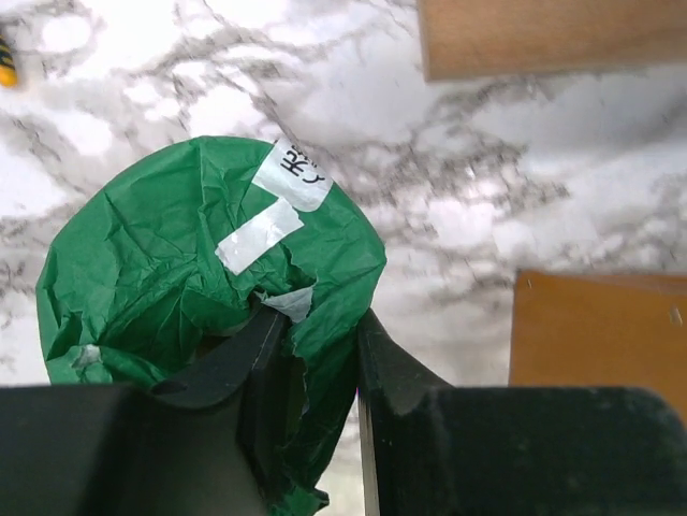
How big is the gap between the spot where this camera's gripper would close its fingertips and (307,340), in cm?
3.8

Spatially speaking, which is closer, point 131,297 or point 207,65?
point 131,297

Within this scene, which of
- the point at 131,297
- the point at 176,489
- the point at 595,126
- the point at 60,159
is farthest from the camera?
the point at 595,126

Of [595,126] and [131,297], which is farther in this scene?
[595,126]

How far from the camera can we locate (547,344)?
307mm

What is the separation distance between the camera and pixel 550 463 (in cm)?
3.0

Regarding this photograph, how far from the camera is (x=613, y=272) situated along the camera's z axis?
1.192 ft

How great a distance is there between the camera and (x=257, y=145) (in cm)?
11.7

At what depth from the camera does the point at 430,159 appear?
340 mm

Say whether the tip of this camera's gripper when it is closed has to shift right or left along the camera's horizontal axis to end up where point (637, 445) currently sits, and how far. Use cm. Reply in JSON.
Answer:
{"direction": "right", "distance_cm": 2.8}

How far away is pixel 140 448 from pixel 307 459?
3.28 inches

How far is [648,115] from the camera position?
35.6cm

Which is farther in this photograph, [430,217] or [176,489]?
[430,217]

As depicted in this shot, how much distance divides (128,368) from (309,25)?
0.305m

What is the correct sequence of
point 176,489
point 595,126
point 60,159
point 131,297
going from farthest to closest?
1. point 595,126
2. point 60,159
3. point 131,297
4. point 176,489

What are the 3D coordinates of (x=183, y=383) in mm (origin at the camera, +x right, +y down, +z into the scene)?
(-31, 23, 80)

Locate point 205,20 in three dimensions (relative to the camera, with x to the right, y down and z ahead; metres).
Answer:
(-0.107, -0.184, 0.316)

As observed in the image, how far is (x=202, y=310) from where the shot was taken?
11.8 centimetres

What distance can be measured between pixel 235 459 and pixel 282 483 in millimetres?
44

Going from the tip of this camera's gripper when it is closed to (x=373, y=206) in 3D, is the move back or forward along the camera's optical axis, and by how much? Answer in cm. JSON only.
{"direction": "forward", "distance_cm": 18.9}

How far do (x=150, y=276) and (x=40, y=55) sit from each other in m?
0.304

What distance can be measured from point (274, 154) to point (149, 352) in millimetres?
64

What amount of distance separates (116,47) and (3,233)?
16.3 centimetres

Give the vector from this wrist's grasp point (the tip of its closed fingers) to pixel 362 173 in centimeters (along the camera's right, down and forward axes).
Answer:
(1.9, -9.0, 18.6)

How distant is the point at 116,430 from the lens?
36 millimetres

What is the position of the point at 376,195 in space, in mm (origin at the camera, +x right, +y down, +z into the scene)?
(24, -55, 338)

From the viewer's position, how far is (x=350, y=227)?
123 millimetres
